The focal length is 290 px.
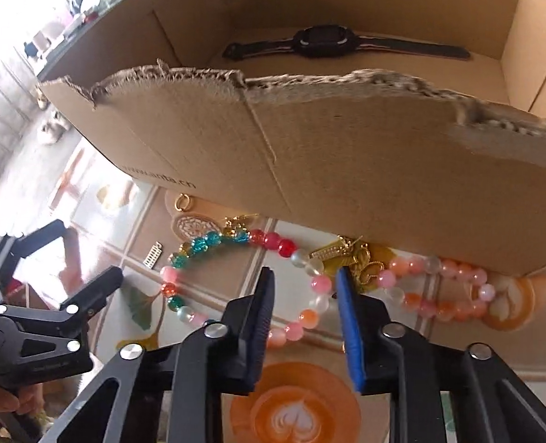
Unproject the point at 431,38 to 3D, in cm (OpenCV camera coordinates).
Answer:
(13.1, -15.7, 18.3)

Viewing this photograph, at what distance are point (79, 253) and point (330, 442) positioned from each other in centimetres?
19.4

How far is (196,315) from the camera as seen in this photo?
0.445ft

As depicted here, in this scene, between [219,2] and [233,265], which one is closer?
[233,265]

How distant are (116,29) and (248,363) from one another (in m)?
0.213

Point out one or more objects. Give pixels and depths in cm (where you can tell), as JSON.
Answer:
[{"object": "torn brown cardboard box", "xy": [347, 161]}, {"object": "small gold ring", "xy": [183, 204]}, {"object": "little silver ladder-shaped charm", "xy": [153, 258], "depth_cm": 15.6}, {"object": "black wristwatch", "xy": [342, 42], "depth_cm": 18.0}]

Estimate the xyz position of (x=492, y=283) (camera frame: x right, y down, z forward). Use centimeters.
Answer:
(10.2, 3.2, 10.5)

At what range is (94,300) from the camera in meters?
0.140

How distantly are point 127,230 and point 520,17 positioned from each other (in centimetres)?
32.3

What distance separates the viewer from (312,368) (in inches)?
4.53

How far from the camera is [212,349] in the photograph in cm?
7.2

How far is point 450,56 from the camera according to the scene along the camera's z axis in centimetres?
16.5

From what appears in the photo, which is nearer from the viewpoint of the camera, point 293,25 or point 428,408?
point 428,408

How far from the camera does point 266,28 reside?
0.240 meters

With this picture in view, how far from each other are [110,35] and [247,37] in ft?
0.455

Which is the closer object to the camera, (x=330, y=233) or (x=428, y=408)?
(x=428, y=408)

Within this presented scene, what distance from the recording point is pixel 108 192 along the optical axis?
18.9 cm

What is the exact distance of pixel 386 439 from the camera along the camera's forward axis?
91 millimetres
